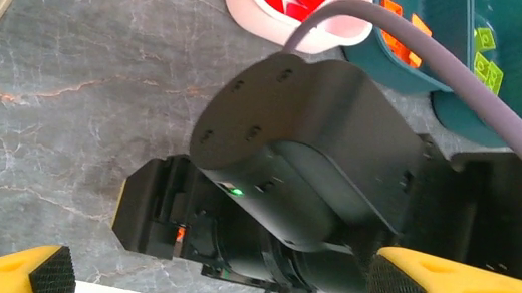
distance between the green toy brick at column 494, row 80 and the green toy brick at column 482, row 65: 46 mm
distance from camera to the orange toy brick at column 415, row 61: 488 mm
